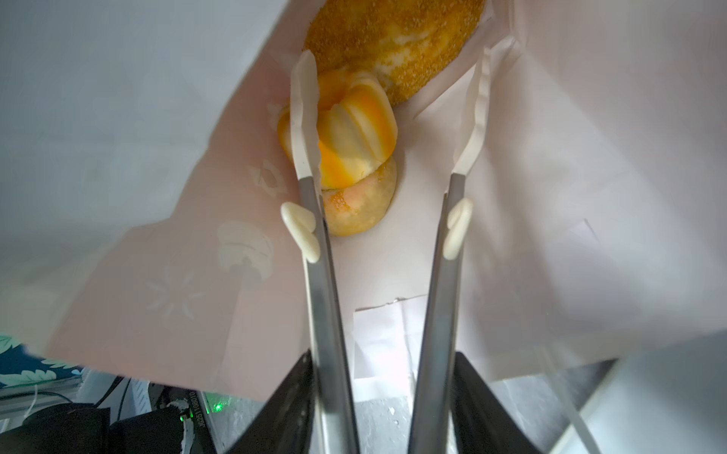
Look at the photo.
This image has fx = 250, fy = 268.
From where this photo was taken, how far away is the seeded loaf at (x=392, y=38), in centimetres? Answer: The depth is 17.6 centimetres.
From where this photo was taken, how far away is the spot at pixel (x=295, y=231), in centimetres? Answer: The depth is 8.8 centimetres.
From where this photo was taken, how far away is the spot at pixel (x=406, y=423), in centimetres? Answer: The depth is 19.2 centimetres.
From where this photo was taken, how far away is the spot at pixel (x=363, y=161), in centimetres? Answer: The depth is 17.5 centimetres.
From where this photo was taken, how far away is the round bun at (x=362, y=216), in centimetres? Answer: The depth is 20.4 centimetres.
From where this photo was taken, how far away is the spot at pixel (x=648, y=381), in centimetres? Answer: The depth is 13.4 centimetres.
